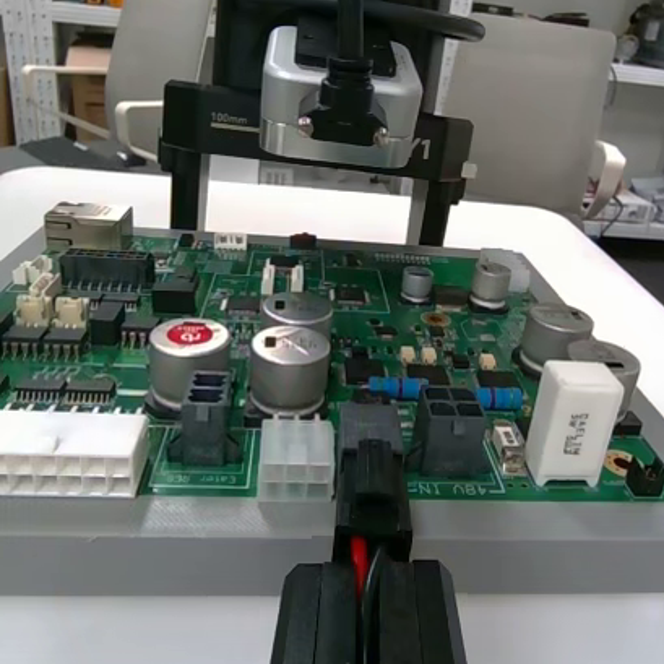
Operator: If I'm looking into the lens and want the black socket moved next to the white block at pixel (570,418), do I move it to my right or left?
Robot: left
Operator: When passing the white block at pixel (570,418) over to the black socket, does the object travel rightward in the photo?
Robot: no
